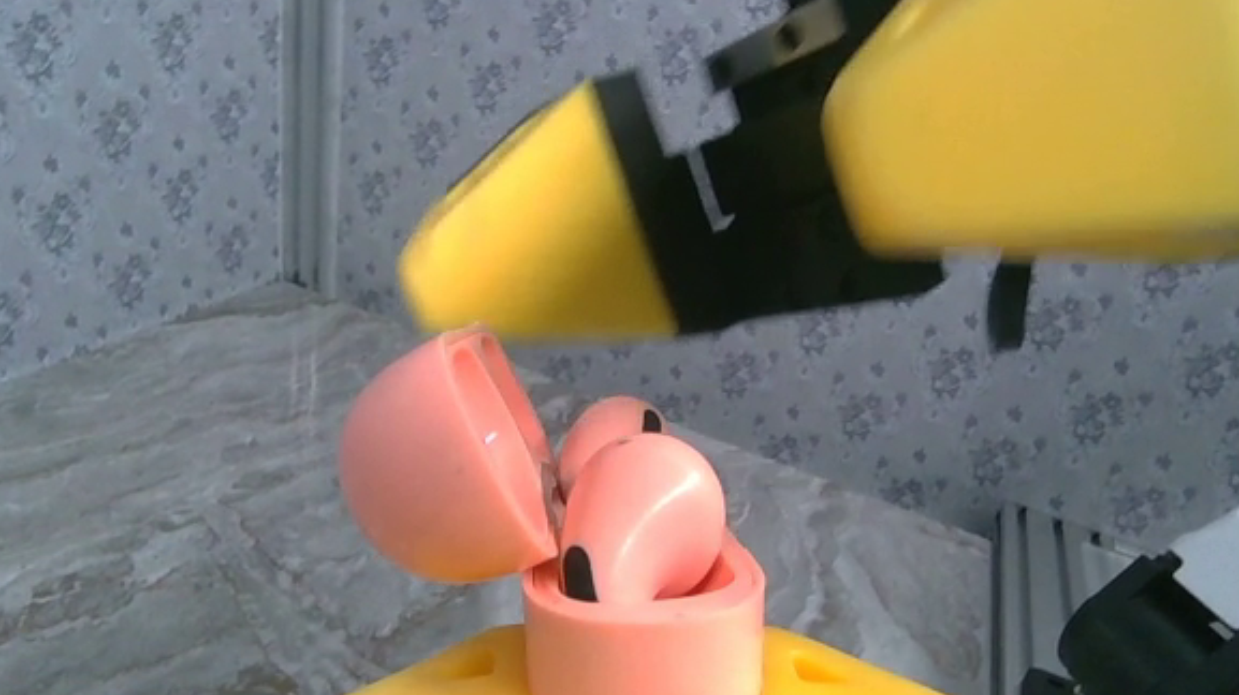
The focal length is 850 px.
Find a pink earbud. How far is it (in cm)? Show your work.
Position in the image: (645, 522)
Opposite edges: (565, 519), (724, 519)
Size in the image = 724 - 565 = 159 px
True size: about 1.4 cm
Distance from the camera = focal length * true size / size in the image = 850 * 1.4 / 159 = 7.5 cm
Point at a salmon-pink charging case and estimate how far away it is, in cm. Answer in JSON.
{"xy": [449, 472], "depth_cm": 6.4}
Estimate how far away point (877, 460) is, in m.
0.756
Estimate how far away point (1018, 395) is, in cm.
69.0
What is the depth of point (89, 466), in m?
0.549
